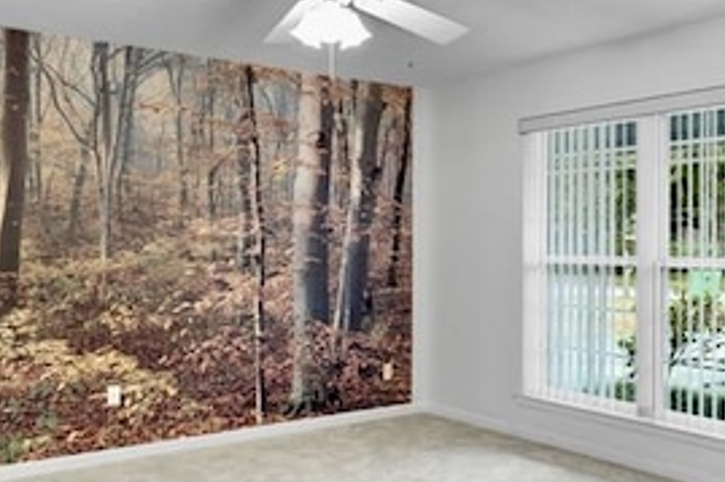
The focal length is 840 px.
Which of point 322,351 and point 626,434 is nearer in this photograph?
point 626,434

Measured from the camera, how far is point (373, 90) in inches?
240

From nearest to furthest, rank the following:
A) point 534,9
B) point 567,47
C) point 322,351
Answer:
point 534,9 < point 567,47 < point 322,351

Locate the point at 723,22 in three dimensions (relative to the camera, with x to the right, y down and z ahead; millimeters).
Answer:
(1841, -1109, 4255)

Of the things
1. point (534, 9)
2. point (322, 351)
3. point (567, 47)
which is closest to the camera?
point (534, 9)

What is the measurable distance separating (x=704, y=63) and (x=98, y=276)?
357 centimetres

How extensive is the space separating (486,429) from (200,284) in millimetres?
2158

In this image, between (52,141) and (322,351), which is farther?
(322,351)

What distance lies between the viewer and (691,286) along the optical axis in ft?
14.9

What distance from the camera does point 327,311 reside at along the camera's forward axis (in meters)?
5.90

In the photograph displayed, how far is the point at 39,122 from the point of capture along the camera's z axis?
482cm

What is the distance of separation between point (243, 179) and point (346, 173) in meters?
0.83

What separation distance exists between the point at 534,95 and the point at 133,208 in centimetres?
260

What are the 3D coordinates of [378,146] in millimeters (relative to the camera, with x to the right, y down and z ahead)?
(123, -688, 6158)

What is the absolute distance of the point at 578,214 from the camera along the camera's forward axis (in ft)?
17.1

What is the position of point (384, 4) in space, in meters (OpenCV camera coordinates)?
(0.08, -0.89, 3.17)

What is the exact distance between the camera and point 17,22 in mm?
4495

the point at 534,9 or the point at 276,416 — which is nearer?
the point at 534,9

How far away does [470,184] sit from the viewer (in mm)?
5898

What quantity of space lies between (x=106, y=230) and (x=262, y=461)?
64.7 inches

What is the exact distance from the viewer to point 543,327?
548 centimetres

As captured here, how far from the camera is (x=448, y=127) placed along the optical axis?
239 inches

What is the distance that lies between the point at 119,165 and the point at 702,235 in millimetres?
3336
